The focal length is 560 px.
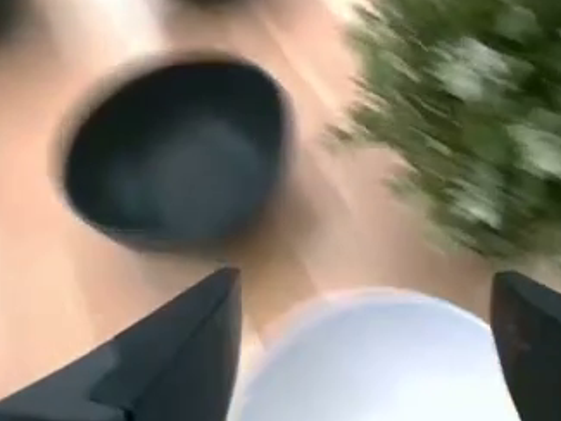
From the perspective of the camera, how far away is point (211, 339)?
0.09 m

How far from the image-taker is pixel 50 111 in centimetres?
48.9

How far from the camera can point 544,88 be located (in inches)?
7.96

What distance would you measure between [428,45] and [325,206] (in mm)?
177

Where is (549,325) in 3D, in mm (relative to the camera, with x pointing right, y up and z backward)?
(42, -18, -84)

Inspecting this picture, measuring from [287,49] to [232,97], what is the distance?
0.12 metres

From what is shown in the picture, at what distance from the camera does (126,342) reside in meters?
0.08

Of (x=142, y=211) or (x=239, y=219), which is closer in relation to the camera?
(x=239, y=219)

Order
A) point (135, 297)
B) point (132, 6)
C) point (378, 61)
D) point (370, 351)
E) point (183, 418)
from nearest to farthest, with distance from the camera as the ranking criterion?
point (183, 418), point (378, 61), point (370, 351), point (135, 297), point (132, 6)

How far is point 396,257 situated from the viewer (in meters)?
0.36

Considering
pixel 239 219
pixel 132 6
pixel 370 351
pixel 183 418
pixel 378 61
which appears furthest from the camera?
pixel 132 6

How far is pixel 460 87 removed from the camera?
7.88 inches

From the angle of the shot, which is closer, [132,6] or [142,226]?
[142,226]

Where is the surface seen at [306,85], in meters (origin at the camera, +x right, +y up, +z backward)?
(0.022, 0.103, -0.462)

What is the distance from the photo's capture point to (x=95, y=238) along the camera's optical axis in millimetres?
409

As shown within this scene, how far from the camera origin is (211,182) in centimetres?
40.5

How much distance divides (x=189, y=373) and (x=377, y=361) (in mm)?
230

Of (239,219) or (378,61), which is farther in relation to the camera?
(239,219)

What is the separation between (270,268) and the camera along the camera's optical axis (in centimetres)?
37.4

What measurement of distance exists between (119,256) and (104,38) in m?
0.24

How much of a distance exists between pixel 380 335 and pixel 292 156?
178 mm

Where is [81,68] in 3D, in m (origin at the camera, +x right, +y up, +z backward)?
(-0.180, 0.129, -0.515)

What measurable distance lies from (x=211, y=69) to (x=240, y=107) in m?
0.03
